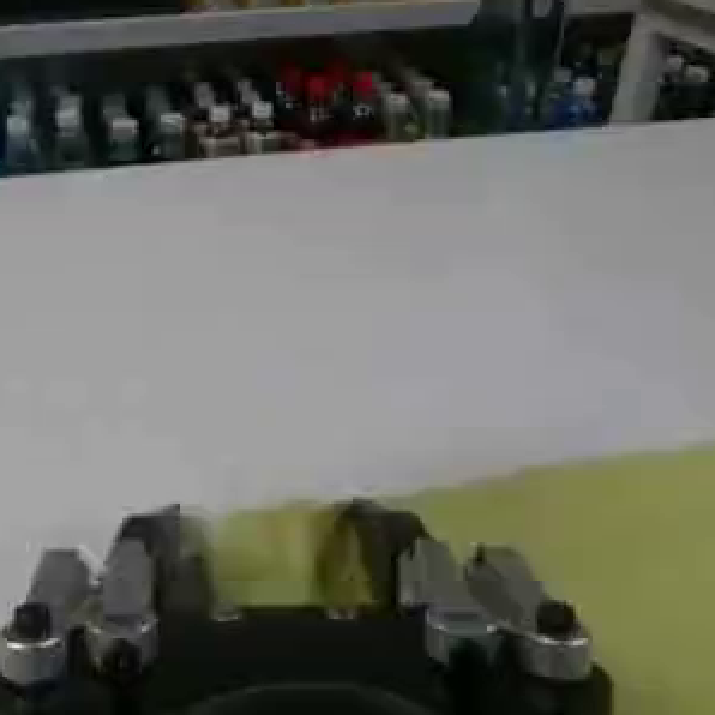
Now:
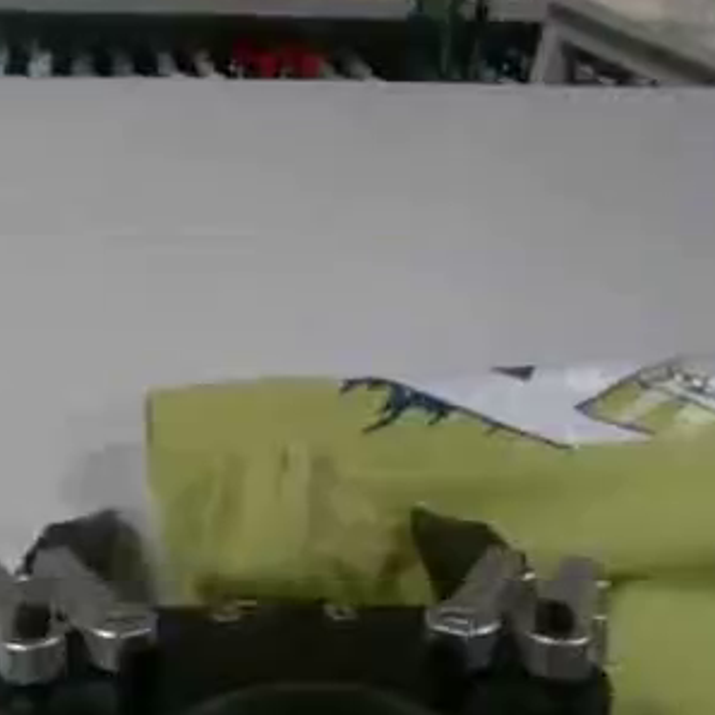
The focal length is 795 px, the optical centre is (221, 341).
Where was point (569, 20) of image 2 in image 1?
[667, 11]
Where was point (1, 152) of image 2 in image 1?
[32, 306]
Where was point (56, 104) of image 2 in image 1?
[99, 214]
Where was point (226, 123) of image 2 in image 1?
[324, 224]
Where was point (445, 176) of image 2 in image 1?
[641, 288]
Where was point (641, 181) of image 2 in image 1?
out of view
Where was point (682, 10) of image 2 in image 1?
out of view
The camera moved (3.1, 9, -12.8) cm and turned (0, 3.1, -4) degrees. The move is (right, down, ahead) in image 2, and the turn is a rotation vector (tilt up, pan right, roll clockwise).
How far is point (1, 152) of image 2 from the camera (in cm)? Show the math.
Same point in image 1: (32, 306)
Lens distortion: small
Without the rotation = (32, 306) rotated by (0, -3.1, 4) degrees = (-11, 291)
Shift in y = 291 − 152 = 139 px
Pixels from centre = 291 − 341 = -50 px
Depth = (focal length × move down − pixels from centre × move ahead) ÷ shift = (795 × 9 − (-50) × (-12.8)) ÷ 139 = (7155 − 640) ÷ 139 = 6515 ÷ 139 = 46.9 cm
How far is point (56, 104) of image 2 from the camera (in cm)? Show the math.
Same point in image 1: (99, 214)
Lens distortion: small
Without the rotation = (99, 214) rotated by (0, -3.1, 4) degrees = (64, 203)
Shift in y = 203 − 104 = 99 px
Pixels from centre = 203 − 341 = -138 px
Depth = (focal length × move down − pixels from centre × move ahead) ÷ shift = (795 × 9 − (-138) × (-12.8)) ÷ 99 = (7155 − 1766.4) ÷ 99 = 5388.6 ÷ 99 = 54.4 cm
